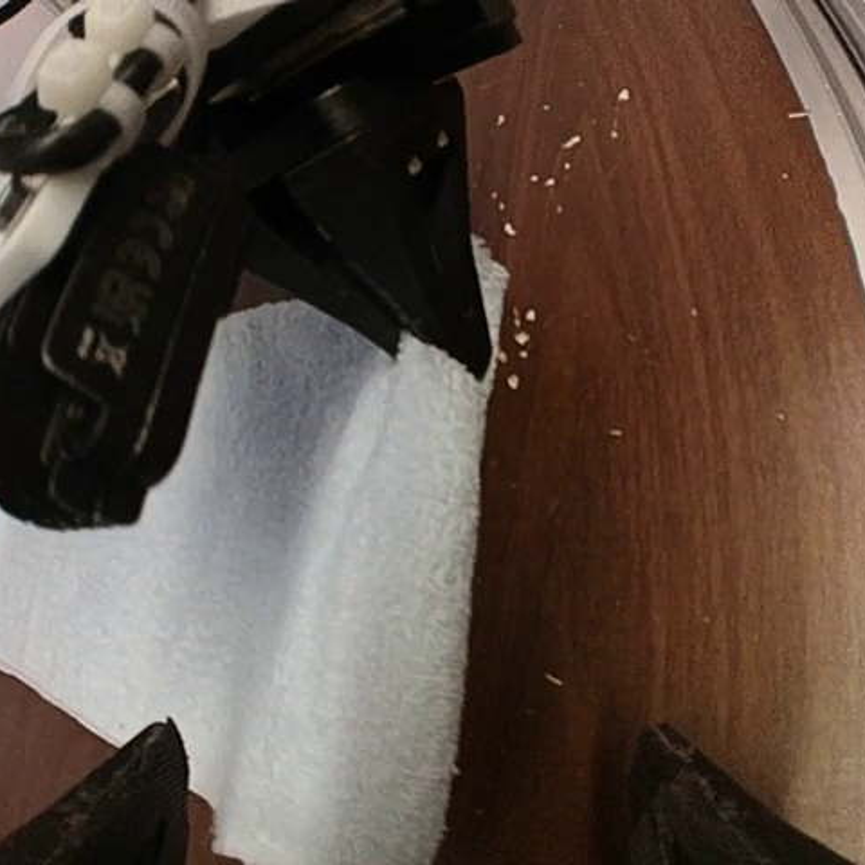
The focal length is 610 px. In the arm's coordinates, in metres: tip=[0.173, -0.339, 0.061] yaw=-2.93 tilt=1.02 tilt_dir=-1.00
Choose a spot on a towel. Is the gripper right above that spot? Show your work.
Towel: pixel (280, 611)
Spot straight below the gripper: (512, 760)
Gap right in the image ~ -0.065 m
Gap up in the image ~ 0.042 m
Image right, in the arm's axes = (cos(yaw), sin(yaw)) = (cos(-2.93), sin(-2.93)) = (-0.978, -0.210)
Image up, in the arm's axes = (-sin(yaw), cos(yaw)) = (0.210, -0.978)
Move = gap right * image right + gap up * image up = -0.065 * (-0.978, -0.210) + 0.042 * (0.210, -0.978) = (0.072, -0.027) m
Target = tip + move = (0.173, -0.339) + (0.072, -0.027) = (0.245, -0.366) m
Distance to move = sqrt(0.072**2 + (-0.027)**2) = 0.077 m
Lined up (within 0.02 m)? 0.077 >= 0.02, so no
